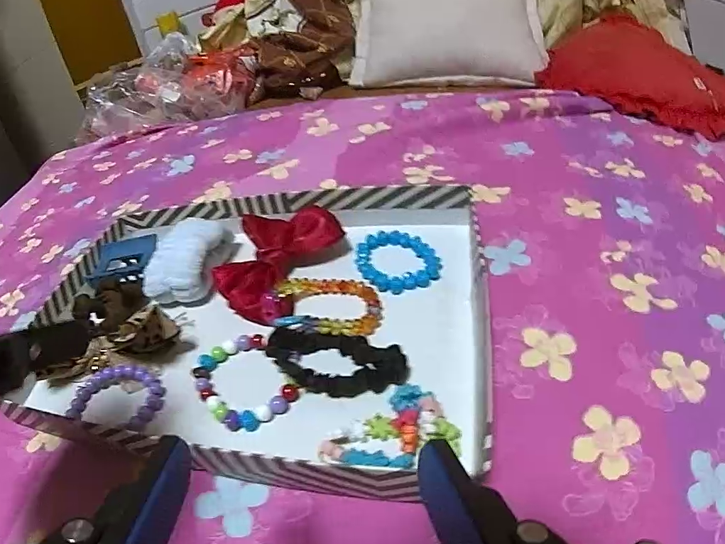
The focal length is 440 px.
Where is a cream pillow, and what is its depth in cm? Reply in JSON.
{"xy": [432, 20], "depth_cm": 67.2}
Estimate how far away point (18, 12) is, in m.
1.035
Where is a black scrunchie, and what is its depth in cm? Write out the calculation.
Pixel: (380, 370)
Edge pixels: (271, 357), (408, 373)
Size in pixels = √((408 - 271)² + (373 - 357)²) = 138 px
Actual size ≈ 7.7 cm
Depth = focal length · actual size / size in pixels = 440 · 7.7 / 138 = 24.6 cm
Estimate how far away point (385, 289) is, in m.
0.282
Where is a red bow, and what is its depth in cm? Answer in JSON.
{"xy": [313, 229], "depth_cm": 31.6}
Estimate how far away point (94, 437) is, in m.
0.230
